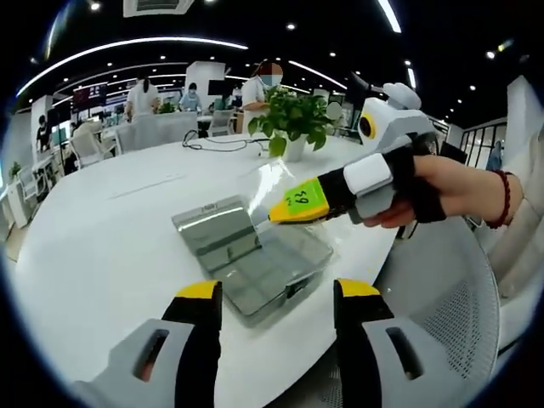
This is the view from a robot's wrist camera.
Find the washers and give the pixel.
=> I don't see the washers anywhere in the frame.
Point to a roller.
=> There isn't a roller in this view.
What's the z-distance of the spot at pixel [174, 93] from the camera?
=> About 441.3 cm.
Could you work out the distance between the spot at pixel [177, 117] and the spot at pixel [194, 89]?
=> Roughly 299.6 cm.
